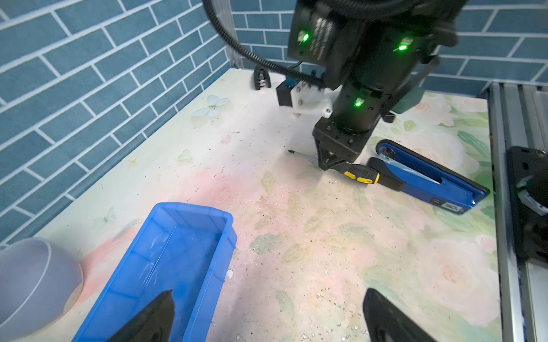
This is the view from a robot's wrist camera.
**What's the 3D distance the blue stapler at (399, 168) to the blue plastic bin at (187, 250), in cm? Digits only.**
36

